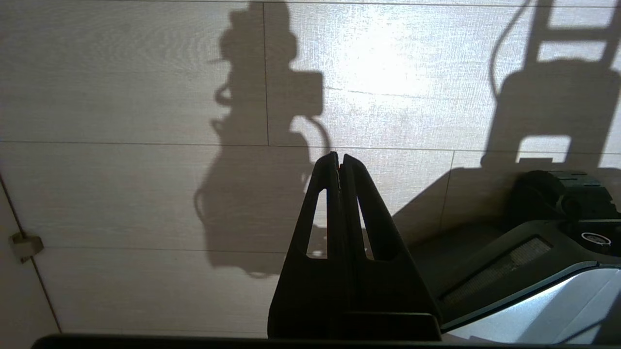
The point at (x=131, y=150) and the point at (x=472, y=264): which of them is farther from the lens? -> The point at (x=131, y=150) is further.
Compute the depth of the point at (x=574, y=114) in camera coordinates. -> The point at (x=574, y=114) sits about 0.44 m away.
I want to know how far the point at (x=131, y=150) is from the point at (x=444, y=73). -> Estimated: 0.46 m.
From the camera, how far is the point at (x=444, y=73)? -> Maybe 0.42 m.
